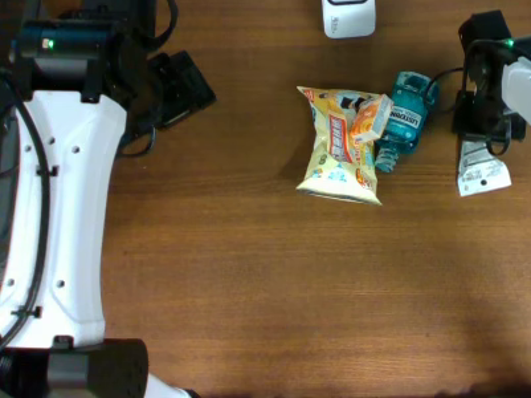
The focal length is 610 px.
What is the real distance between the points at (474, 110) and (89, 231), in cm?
54.1
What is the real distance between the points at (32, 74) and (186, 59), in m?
0.234
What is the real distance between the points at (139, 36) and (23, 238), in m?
0.208
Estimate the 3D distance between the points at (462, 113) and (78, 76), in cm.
55.5
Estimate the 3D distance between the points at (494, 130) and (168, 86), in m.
0.443
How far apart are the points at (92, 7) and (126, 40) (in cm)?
7.6
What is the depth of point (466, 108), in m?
0.864
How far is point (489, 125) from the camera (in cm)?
82.3
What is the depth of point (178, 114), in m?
0.626
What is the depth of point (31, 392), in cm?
44.7
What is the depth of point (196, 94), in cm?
65.2
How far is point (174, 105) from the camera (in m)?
0.627
